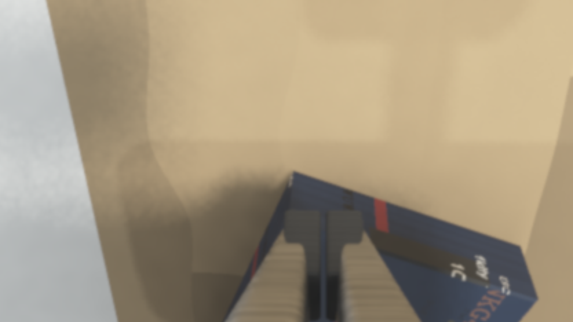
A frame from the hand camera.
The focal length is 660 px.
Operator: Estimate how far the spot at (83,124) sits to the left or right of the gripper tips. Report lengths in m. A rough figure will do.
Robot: left 0.06 metres
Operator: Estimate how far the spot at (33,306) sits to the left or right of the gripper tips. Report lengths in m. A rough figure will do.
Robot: left 0.09 metres
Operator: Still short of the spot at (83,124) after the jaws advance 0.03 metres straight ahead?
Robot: yes
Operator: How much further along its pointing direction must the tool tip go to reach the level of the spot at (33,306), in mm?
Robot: 50 millimetres
